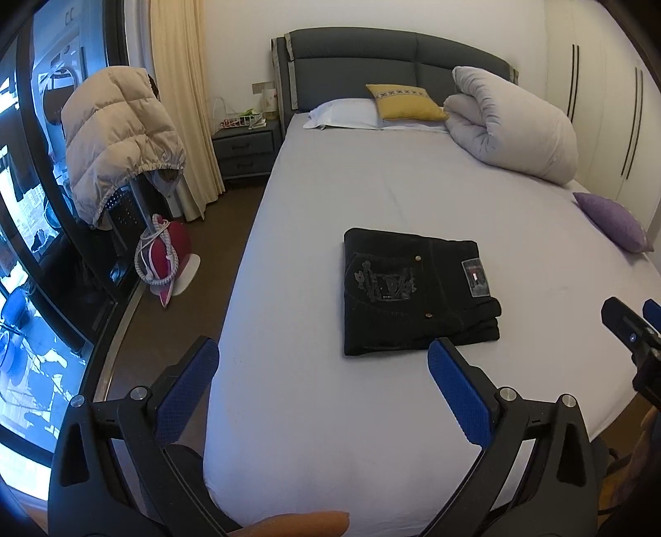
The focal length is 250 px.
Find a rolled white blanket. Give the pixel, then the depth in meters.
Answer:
(512, 124), 0.654 meters

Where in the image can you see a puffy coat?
[120, 136]

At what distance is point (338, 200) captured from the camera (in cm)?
62.1

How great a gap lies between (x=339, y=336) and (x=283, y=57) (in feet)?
5.90

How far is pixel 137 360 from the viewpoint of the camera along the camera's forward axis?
0.88 meters

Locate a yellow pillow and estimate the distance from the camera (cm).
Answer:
(405,103), 110.9 cm

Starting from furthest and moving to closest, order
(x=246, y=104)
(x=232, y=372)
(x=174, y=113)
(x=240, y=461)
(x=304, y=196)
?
(x=246, y=104) → (x=174, y=113) → (x=304, y=196) → (x=232, y=372) → (x=240, y=461)

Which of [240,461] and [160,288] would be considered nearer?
[240,461]

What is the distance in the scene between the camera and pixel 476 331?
1.045ft

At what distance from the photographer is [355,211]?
1.903 ft

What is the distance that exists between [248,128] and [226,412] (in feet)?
5.56

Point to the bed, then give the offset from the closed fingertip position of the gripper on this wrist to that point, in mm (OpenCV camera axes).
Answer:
(372, 198), offset (113, -209, 489)

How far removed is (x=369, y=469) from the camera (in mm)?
211

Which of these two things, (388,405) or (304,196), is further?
(304,196)

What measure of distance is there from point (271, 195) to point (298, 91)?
1.26 meters

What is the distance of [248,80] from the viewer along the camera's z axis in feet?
4.70

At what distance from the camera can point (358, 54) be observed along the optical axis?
4.033 ft

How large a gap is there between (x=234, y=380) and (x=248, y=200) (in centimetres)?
156.3

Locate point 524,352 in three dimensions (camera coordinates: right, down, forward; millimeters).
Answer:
(309, 132, 297)

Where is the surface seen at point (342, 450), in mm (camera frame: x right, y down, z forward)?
(16, 201, 231)

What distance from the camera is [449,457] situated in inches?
8.22
